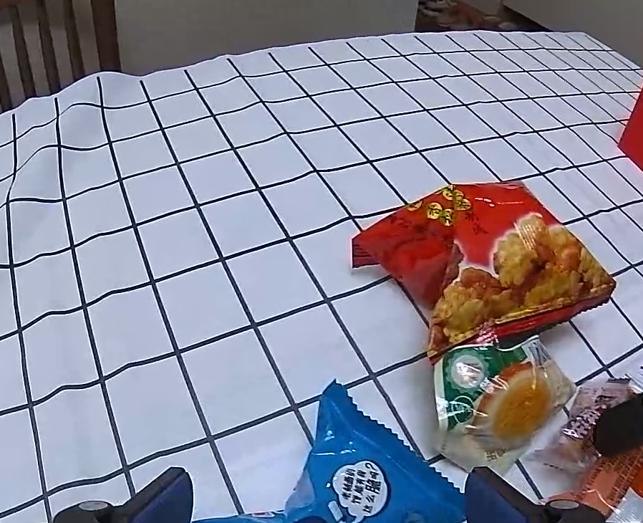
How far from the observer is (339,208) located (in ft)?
1.024

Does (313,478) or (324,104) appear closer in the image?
(313,478)

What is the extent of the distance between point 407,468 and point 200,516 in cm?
8.3

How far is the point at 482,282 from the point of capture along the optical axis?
0.208 metres

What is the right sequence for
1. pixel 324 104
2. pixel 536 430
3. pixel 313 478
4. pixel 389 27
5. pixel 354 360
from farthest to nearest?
pixel 389 27, pixel 324 104, pixel 354 360, pixel 536 430, pixel 313 478

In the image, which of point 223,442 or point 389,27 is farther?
point 389,27

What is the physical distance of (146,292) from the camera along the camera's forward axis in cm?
26.2

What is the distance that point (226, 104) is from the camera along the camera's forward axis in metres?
0.390

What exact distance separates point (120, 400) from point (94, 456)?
0.029 meters

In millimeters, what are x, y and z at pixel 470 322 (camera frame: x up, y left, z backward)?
(-24, -60, -209)

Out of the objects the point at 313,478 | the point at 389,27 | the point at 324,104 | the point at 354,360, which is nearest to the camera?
the point at 313,478

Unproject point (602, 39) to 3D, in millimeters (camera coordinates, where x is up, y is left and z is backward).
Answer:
(1016, -1199, -1969)

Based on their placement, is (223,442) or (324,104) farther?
(324,104)

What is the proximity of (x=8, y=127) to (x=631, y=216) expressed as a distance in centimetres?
46.7

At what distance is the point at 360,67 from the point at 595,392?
330 mm

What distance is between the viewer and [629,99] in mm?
479

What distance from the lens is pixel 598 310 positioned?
271 millimetres

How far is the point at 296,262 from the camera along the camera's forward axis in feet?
0.921

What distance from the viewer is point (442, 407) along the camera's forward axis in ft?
0.634

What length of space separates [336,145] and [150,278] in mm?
159

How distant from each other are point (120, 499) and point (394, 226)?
17.0 centimetres

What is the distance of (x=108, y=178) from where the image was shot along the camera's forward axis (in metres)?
0.325

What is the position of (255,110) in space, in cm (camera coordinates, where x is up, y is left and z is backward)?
(11.3, 4.8, -38.5)
